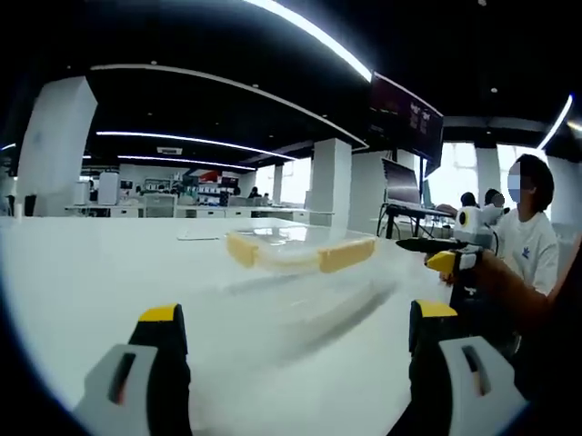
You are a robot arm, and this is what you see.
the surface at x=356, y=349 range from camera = 0.130 m
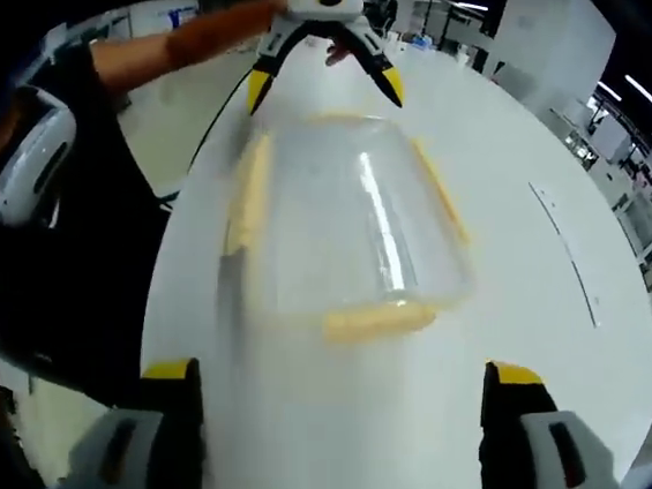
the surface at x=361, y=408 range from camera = 0.148 m
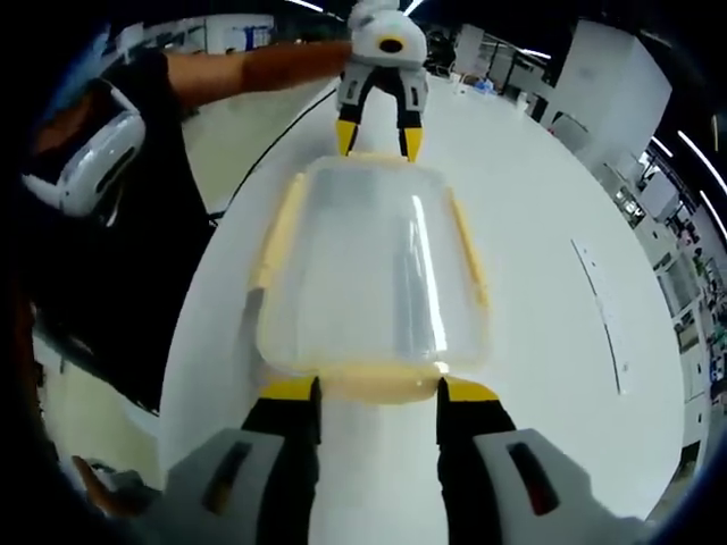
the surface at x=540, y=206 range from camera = 0.372 m
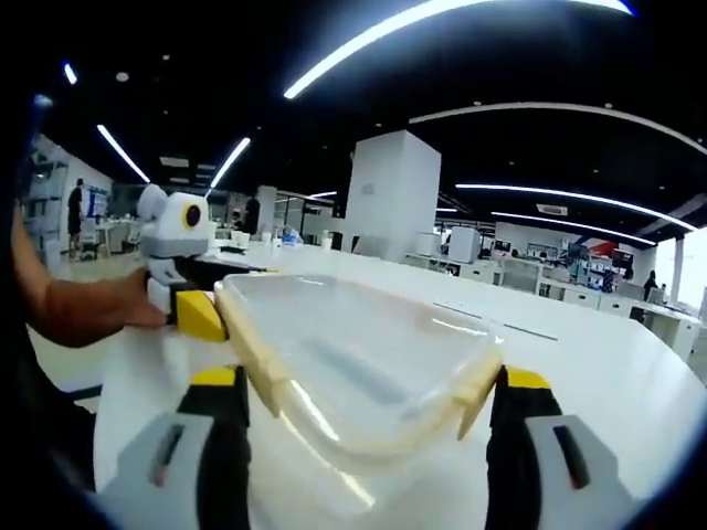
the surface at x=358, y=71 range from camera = 1.924 m
